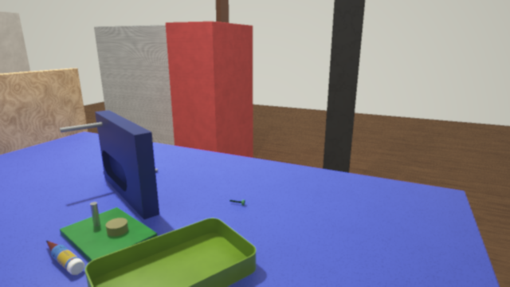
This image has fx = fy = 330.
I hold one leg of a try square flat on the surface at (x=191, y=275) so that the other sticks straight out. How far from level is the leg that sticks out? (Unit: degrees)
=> approximately 90 degrees
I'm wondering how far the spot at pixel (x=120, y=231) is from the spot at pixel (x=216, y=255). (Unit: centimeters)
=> approximately 13.9 cm
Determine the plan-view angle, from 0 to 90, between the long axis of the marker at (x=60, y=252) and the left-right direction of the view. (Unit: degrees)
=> approximately 38 degrees
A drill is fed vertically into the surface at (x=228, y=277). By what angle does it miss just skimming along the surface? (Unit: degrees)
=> approximately 0 degrees
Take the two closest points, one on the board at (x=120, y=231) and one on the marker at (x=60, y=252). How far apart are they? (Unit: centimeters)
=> approximately 0.9 cm
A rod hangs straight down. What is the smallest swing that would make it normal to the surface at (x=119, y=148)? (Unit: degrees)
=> approximately 90 degrees
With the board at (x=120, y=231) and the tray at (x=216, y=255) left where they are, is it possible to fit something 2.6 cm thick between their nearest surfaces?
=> no
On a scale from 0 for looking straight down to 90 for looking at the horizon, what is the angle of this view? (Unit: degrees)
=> approximately 73 degrees
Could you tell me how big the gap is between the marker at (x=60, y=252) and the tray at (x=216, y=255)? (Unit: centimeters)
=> approximately 2.2 cm
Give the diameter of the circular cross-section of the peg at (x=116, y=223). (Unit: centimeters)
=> approximately 2.8 cm
